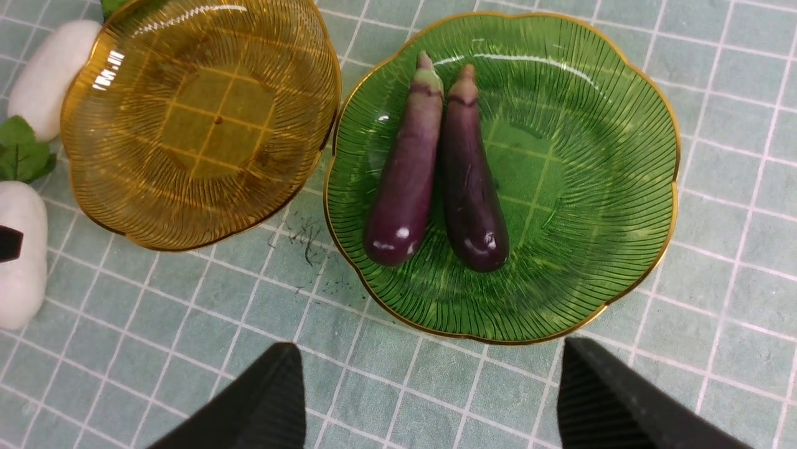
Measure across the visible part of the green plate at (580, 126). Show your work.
Actual size ≈ 24.5 cm
Edges: (329, 166), (676, 188)
Apparent size = sqrt((676 - 329)^2 + (188 - 166)^2) = 348 px
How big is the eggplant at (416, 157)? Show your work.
Actual size ≈ 15.0 cm
Edges: (384, 265), (440, 80)
Apparent size = sqrt((440 - 384)^2 + (265 - 80)^2) = 193 px
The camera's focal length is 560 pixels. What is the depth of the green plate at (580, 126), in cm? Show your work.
Distance = focal length * actual size / apparent size = 560 * 24.5 / 348 = 39.4 cm
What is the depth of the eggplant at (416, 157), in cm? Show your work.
Distance = focal length * actual size / apparent size = 560 * 15.0 / 193 = 43.5 cm
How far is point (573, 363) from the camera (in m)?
0.105
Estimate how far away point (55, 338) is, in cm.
48.2
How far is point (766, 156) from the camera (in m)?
0.404
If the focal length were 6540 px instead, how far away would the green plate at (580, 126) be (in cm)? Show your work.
Distance = focal length * actual size / apparent size = 6540 * 24.5 / 348 = 460.4 cm
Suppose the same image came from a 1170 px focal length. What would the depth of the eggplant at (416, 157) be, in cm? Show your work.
Distance = focal length * actual size / apparent size = 1170 * 15.0 / 193 = 90.9 cm
